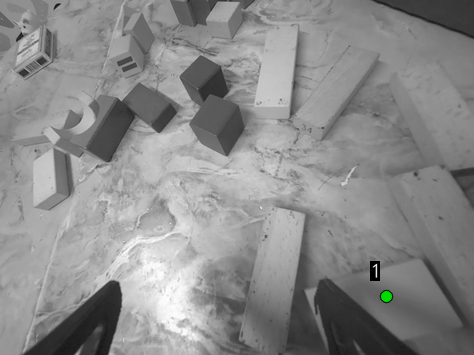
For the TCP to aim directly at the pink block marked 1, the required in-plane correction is 8 centimetres right and 1 centimetre down.
